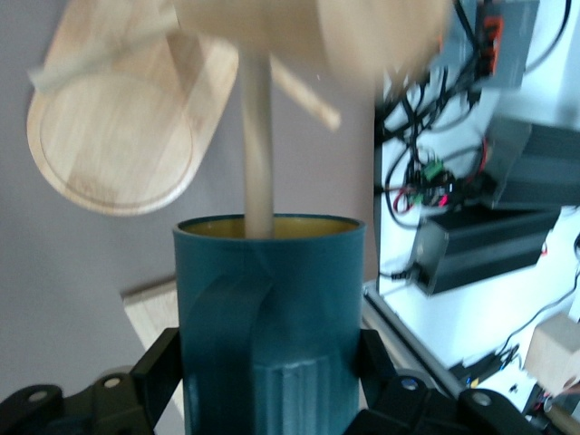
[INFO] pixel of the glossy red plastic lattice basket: no glossy red plastic lattice basket visible
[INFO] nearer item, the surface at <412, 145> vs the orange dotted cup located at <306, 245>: no orange dotted cup in view
